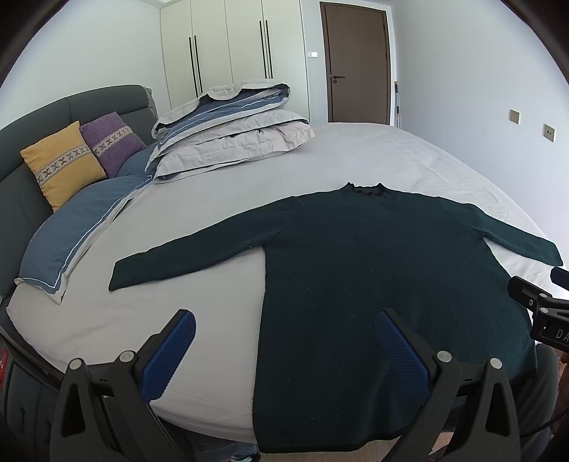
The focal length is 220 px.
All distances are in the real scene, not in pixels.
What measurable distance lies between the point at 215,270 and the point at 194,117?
79.2cm

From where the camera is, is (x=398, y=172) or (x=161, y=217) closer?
(x=161, y=217)

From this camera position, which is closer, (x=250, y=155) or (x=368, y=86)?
(x=250, y=155)

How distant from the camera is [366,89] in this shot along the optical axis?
7.497 feet

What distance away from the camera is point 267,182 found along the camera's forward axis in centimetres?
64.3

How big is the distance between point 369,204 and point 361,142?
0.665 meters

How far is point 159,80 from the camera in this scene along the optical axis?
1677mm

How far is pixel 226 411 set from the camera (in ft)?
0.625

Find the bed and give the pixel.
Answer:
(356,156)

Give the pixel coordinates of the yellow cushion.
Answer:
(59,163)

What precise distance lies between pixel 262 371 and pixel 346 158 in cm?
77.2

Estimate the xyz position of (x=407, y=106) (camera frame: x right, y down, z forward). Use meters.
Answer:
(1.604, -1.837, 2.094)

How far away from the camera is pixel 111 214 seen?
0.611m

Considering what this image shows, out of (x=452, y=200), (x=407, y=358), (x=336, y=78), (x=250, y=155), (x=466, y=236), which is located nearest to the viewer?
(x=407, y=358)

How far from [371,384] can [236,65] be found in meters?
2.712

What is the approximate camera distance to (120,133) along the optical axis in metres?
0.891

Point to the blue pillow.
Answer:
(70, 234)

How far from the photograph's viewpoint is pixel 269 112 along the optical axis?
2.575ft

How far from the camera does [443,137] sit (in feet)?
5.111

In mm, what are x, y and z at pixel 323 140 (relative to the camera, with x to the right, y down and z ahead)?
(192, -534, 1001)
